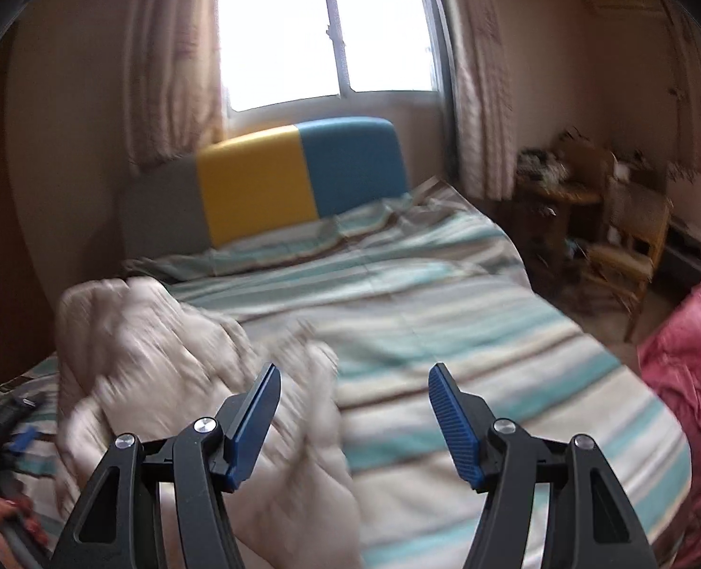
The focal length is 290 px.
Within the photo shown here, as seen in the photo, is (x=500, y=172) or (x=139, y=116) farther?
(x=500, y=172)

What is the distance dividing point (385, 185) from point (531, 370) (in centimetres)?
86.5

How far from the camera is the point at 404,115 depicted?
3.887ft

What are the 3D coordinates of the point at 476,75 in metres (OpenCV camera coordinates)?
(0.534, -0.903, 0.937)

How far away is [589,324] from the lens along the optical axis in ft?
3.279

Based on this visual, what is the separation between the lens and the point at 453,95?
1.081 meters

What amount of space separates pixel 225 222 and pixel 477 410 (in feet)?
3.149

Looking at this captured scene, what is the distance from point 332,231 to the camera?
3.074 feet

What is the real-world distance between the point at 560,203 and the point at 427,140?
695mm

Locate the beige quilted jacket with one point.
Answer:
(187, 359)

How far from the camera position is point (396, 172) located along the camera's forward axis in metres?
1.028

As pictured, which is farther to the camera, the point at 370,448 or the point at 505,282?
the point at 505,282

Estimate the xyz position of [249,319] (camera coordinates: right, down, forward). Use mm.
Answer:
(-169, 58, 469)

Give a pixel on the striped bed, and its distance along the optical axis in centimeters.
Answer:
(448, 312), 42.9 centimeters

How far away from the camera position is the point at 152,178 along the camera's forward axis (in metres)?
0.809

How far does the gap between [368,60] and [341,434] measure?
1.437m

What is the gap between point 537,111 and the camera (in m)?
1.256

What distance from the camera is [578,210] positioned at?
1178 mm

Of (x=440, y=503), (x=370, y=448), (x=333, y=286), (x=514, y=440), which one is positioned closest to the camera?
(x=514, y=440)
